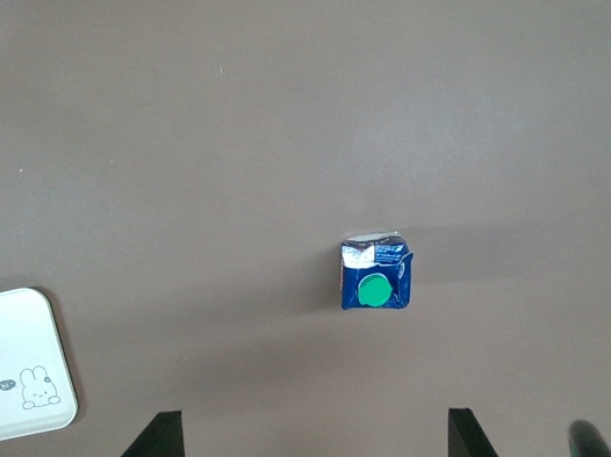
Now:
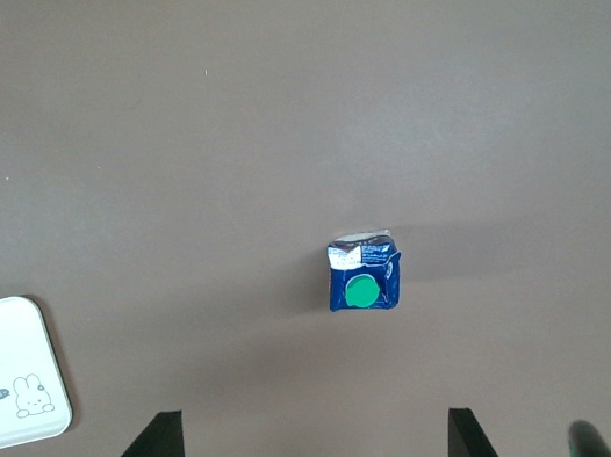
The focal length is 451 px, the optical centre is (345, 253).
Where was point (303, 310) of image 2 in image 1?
[311, 309]
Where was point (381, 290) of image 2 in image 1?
[393, 290]
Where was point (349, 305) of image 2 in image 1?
[361, 304]
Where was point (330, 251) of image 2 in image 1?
[344, 249]
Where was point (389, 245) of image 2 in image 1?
[402, 245]
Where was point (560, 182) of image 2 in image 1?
[569, 189]
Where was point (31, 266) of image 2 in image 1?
[42, 258]
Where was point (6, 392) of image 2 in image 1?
[12, 383]
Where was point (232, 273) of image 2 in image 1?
[242, 270]
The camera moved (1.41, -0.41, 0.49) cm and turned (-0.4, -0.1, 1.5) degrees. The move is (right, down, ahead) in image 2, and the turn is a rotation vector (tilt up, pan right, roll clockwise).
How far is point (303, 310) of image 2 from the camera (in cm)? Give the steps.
Same point in image 1: (311, 309)
Lens distortion: small
Without the rotation = (311, 309) rotated by (0.4, 0.1, -1.5) degrees = (313, 307)
Parallax in x = 313 - 303 = 10 px
Pixels from centre = 313 - 345 = -32 px
Depth = (focal length × move right - pixels from centre × move ahead) / parallax = (451 × 1.41 - (-32) × 0.49) / 10 = (635.91 - (-15.68)) / 10 = 651.59 / 10 = 65.2 cm
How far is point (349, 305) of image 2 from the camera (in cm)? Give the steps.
Same point in image 1: (361, 304)
Lens distortion: small
Without the rotation = (361, 304) rotated by (0.4, 0.1, -1.5) degrees = (363, 300)
Parallax in x = 363 - 349 = 14 px
Pixels from centre = 363 - 345 = 18 px
Depth = (focal length × move right - pixels from centre × move ahead) / parallax = (451 × 1.41 - 18 × 0.49) / 14 = (635.91 - 8.82) / 14 = 627.09 / 14 = 44.8 cm
